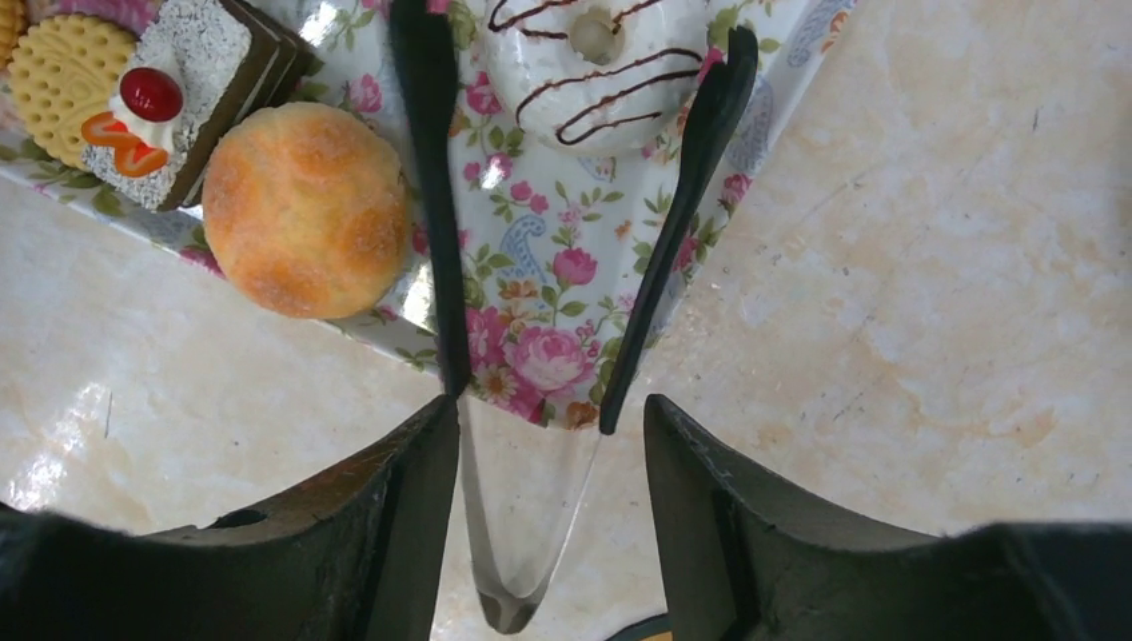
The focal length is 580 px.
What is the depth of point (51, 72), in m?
0.184
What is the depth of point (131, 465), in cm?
23.1
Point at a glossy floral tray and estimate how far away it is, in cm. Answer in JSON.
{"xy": [559, 212], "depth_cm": 20.8}
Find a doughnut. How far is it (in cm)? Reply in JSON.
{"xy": [596, 60], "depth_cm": 16.4}
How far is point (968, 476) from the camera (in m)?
0.246
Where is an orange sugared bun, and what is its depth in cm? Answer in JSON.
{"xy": [305, 190], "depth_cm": 16.8}
